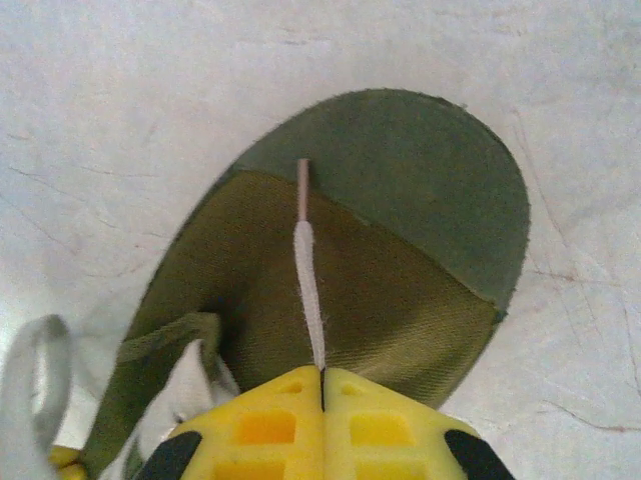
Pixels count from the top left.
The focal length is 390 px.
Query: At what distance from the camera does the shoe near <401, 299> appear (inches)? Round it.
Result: About 5in
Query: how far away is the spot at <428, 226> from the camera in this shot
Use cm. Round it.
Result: About 12cm
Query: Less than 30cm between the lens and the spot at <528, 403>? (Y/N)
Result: Y
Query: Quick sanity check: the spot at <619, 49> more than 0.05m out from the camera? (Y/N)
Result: Y
